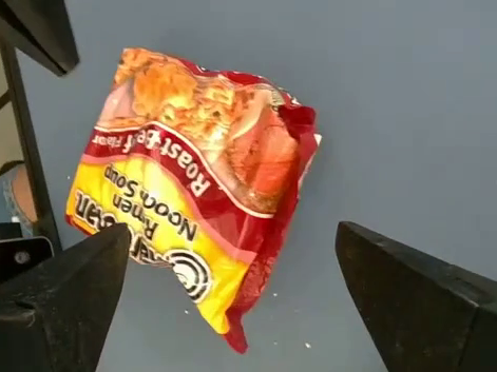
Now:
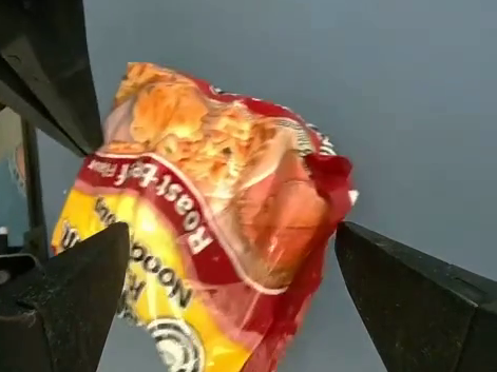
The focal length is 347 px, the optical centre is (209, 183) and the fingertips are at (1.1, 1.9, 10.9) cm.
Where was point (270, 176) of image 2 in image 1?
[253, 128]
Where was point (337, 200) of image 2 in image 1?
[305, 140]
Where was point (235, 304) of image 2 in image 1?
[232, 230]
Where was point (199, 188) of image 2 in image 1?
[196, 145]
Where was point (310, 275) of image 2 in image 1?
[290, 201]
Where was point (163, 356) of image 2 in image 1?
[178, 276]
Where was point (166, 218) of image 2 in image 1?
[170, 172]
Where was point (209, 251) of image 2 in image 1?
[208, 192]
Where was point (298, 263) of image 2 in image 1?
[280, 192]
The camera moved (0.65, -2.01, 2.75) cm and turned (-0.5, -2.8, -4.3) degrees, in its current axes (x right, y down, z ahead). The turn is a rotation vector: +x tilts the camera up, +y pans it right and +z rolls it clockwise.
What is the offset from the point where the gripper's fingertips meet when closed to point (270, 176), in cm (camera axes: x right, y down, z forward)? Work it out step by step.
In image 1: (253, 128)
Lens distortion: small
Without the rotation = (253, 128) rotated by (0.5, 2.8, 4.3) degrees = (275, 129)
Parallax in y = 129 - 176 = -47 px
Pixels from centre = 129 - 183 = -54 px
Depth = (focal length * move down - pixels from centre * move ahead) / parallax = (347 * (-2.01) - (-54) * 2.75) / (-47) = (-697.47 - (-148.5)) / (-47) = -548.97 / (-47) = 11.7 cm
Right of the camera = (x - centre x) * depth / focal length = (270 - 209) * 11.7 / 347 = 2.1 cm
Down from the camera = (y - centre y) * depth / focal length = (176 - 183) * 11.7 / 347 = -0.2 cm
From the fingertips = (right, down, depth) - fingertips = (2.1, -0.2, 11.7) - (1.1, 1.9, 10.9) = (1.0, -2.1, 0.8) cm
Between the fingers? maybe
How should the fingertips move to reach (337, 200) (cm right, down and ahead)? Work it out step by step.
In image 1: (305, 140)
Lens distortion: small
Without the rotation = (305, 140) rotated by (0.5, 2.8, 4.3) degrees = (327, 144)
Parallax in y = 144 - 200 = -56 px
Pixels from centre = 144 - 183 = -39 px
Depth = (focal length * move down - pixels from centre * move ahead) / parallax = (347 * (-2.01) - (-39) * 2.75) / (-56) = (-697.47 - (-107.25)) / (-56) = -590.22 / (-56) = 10.5 cm
Right of the camera = (x - centre x) * depth / focal length = (337 - 209) * 10.5 / 347 = 3.9 cm
Down from the camera = (y - centre y) * depth / focal length = (200 - 183) * 10.5 / 347 = 0.5 cm
From the fingertips = (right, down, depth) - fingertips = (3.9, 0.5, 10.5) - (1.1, 1.9, 10.9) = (2.8, -1.4, -0.4) cm
Between the fingers? maybe
